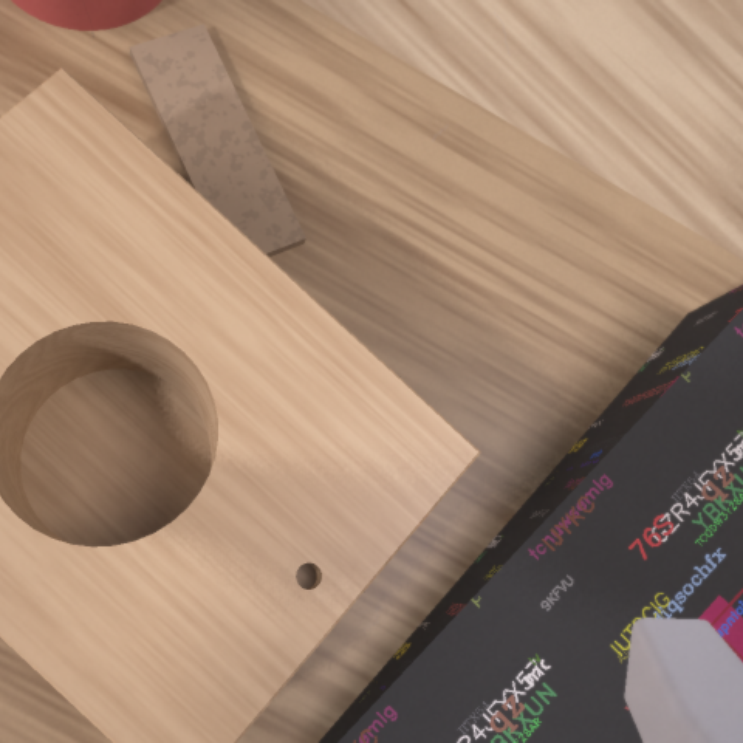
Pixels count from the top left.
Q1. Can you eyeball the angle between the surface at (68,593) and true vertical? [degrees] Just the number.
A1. 90

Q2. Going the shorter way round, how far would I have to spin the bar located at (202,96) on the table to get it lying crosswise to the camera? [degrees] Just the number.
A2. 64

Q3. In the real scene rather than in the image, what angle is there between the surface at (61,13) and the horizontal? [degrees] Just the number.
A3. 86

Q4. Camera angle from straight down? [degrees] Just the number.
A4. 18

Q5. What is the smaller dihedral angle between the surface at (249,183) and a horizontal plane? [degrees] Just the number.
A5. 0

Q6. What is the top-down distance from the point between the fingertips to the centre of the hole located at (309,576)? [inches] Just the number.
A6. 0.5

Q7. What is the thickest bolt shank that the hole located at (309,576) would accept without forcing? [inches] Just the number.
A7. 0.2

